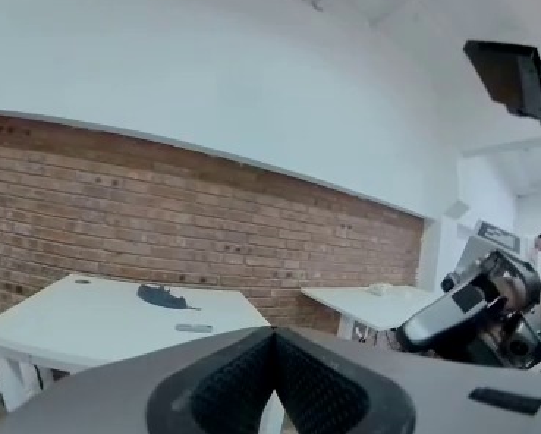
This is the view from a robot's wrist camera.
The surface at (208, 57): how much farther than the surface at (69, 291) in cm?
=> 37.1 cm
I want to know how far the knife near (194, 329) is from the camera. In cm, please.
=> 56.3 cm
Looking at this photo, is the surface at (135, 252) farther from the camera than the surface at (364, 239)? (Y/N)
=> N
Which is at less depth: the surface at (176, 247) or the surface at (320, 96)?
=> the surface at (176, 247)
